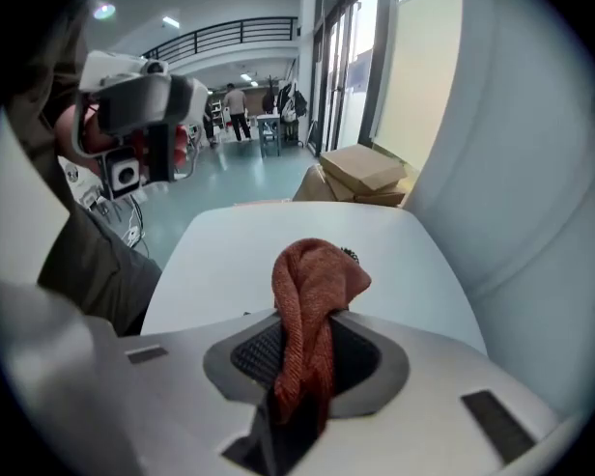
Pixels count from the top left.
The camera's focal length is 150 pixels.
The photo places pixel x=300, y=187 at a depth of 73.4 centimeters.
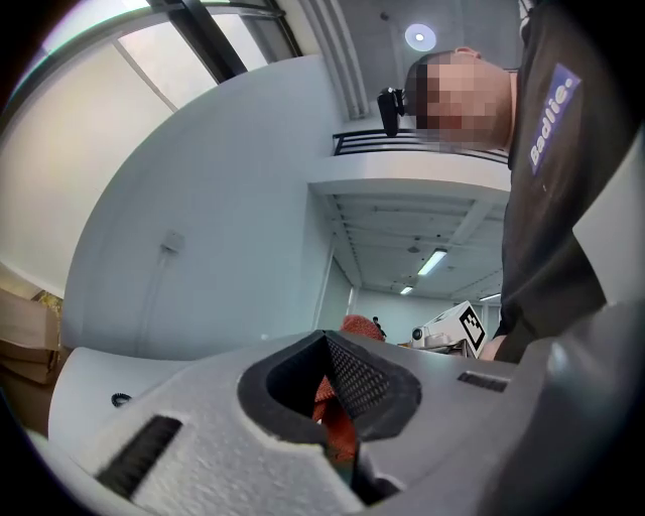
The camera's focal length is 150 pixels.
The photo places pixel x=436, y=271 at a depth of 300.5 centimeters.
